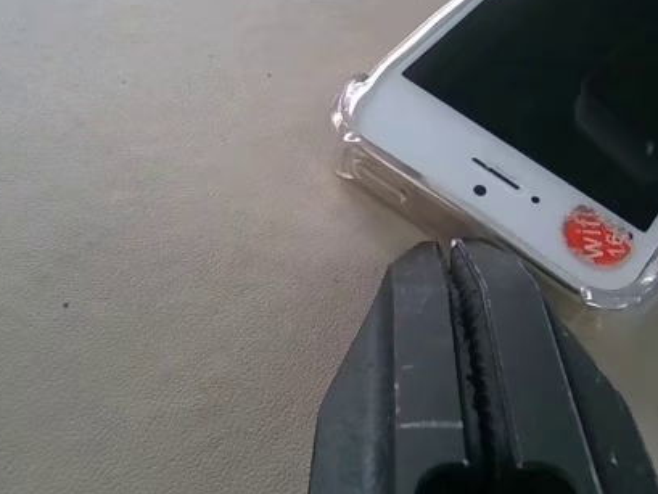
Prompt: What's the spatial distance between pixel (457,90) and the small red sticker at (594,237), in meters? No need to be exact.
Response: 0.04

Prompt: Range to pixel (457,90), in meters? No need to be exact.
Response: 0.11

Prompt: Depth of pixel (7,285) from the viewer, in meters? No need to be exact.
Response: 0.10

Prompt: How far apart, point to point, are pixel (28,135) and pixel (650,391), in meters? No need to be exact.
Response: 0.11

